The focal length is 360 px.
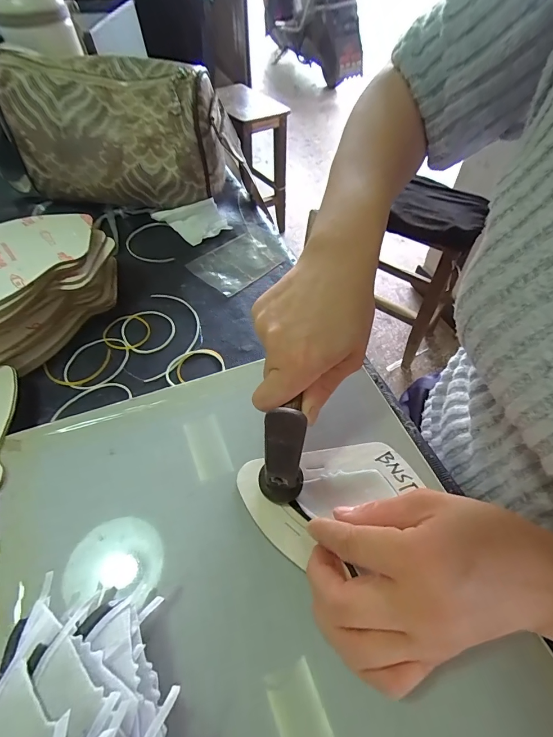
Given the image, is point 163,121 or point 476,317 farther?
point 163,121

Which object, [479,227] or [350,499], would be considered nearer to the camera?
[350,499]

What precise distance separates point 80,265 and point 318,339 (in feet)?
0.812

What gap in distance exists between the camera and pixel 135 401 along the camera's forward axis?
11.40 inches

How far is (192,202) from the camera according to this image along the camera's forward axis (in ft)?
1.485

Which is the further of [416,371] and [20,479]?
[416,371]

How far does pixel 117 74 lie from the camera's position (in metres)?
0.413

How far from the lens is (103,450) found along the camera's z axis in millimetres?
266

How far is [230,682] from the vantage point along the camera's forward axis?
186mm

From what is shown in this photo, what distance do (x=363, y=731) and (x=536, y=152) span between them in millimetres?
309

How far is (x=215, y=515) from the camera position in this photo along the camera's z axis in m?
0.238

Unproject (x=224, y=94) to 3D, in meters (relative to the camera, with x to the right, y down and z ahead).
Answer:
(-0.205, -1.100, 1.497)

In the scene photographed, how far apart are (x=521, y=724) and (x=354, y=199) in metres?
0.313

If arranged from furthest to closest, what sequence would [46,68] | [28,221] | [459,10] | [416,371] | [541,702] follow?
1. [416,371]
2. [46,68]
3. [28,221]
4. [459,10]
5. [541,702]

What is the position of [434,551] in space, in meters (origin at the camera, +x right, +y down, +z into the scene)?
(0.074, 0.085, 0.161)

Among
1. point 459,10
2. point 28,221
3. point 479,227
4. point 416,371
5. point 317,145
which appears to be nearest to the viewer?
point 459,10

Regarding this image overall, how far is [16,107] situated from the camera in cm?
39.8

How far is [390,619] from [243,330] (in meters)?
0.271

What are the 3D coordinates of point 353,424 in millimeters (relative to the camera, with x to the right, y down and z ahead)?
(60, 44, 274)

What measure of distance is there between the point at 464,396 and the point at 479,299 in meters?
0.134

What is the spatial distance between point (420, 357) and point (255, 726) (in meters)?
1.220

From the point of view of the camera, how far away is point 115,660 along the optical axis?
0.544ft

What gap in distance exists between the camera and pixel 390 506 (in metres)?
0.206
